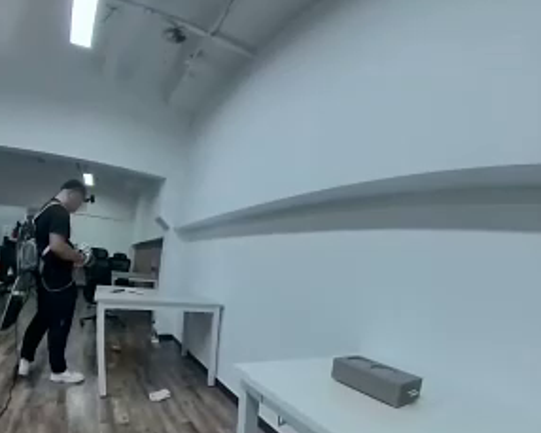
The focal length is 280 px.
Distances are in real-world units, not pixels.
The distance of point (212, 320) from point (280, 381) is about 1.93 metres.
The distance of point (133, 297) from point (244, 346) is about 1.01 metres.
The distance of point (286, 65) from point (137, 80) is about 2.76 metres.
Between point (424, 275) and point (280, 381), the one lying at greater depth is point (424, 275).
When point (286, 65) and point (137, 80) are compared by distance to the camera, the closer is point (286, 65).
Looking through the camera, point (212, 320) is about 2.50 metres away.
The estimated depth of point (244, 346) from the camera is 2.03 metres.
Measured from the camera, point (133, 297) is 2.27 metres away.
